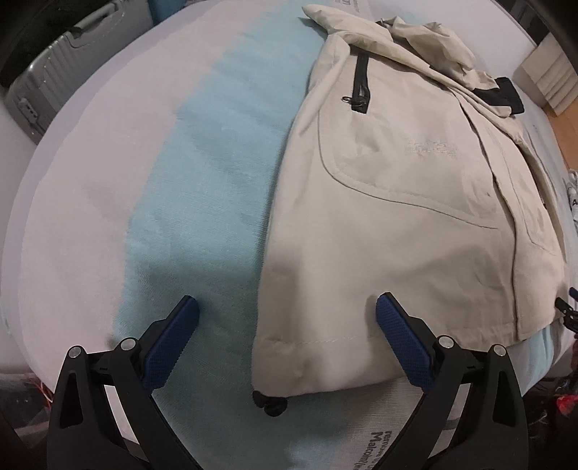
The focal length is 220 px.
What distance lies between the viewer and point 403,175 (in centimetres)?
14.4

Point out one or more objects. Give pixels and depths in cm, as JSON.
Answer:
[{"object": "beige jacket", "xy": [408, 202], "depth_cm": 13.6}, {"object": "bed", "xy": [202, 152], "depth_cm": 14.2}]

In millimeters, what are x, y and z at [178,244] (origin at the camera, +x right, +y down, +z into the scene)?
(-64, 4, 121)

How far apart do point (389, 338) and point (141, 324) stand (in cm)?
13.6

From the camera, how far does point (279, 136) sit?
0.500ft

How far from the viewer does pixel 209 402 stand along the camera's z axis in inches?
3.70

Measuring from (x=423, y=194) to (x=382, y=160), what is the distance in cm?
4.0

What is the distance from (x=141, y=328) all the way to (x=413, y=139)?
9.88 inches

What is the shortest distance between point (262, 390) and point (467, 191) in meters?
0.222

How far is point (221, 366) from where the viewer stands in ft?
0.336

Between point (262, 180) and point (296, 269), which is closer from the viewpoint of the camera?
point (296, 269)

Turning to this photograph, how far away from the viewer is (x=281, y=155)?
0.147 m

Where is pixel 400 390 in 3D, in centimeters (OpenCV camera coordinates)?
(7.1, 9.6, 10.1)

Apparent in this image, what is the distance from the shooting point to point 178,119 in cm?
15.2

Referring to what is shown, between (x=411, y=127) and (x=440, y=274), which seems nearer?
(x=440, y=274)

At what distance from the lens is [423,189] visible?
0.468 ft

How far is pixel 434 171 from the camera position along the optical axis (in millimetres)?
151

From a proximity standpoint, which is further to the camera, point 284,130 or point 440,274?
point 284,130
